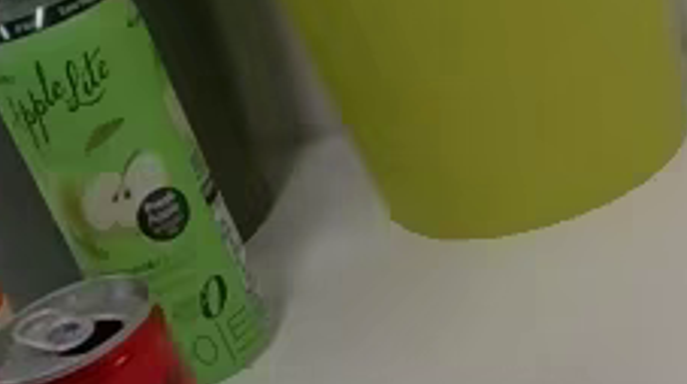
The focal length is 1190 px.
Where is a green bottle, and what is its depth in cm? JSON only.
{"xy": [86, 95], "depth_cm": 43.9}
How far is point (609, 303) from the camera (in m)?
0.459
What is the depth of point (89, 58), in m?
0.437
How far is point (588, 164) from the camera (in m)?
0.523
